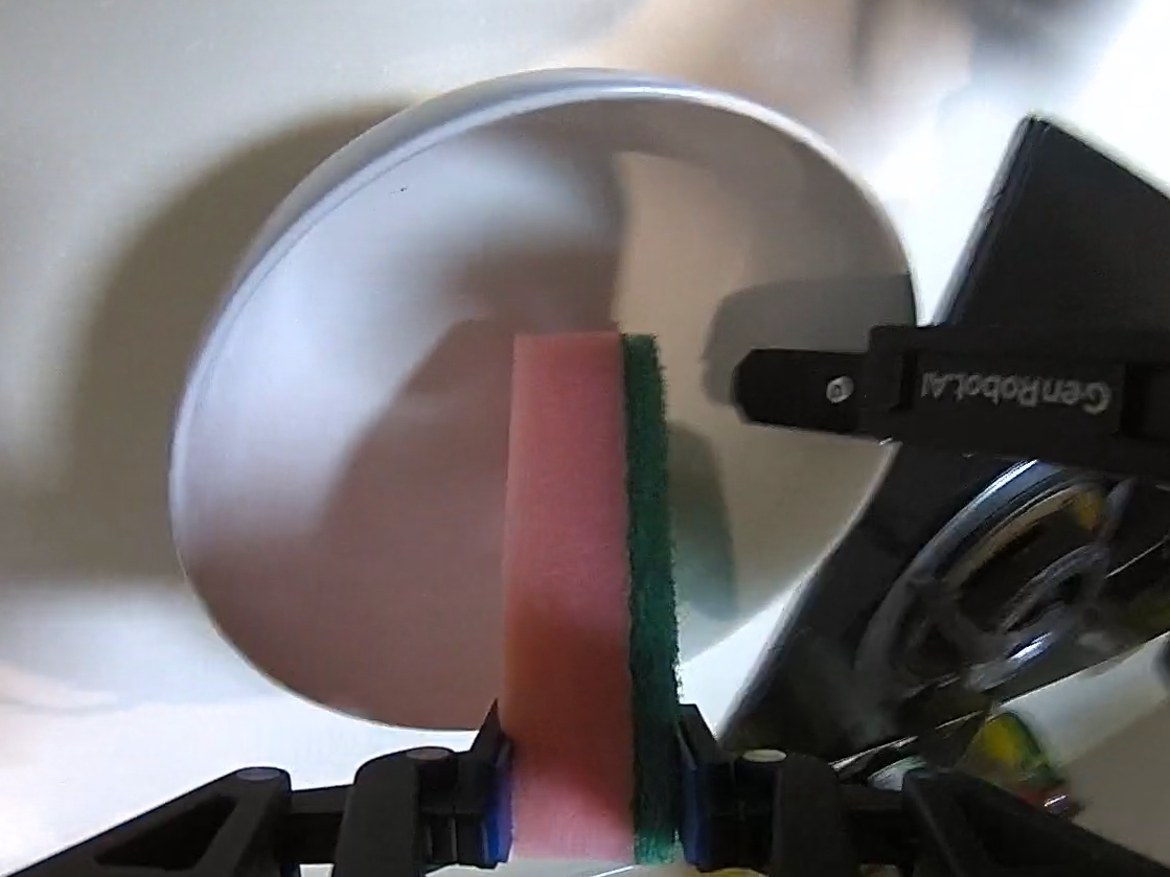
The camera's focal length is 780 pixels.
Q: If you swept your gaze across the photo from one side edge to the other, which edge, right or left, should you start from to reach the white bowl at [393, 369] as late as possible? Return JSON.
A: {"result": "right"}
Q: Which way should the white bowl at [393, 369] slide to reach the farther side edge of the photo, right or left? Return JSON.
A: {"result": "right"}
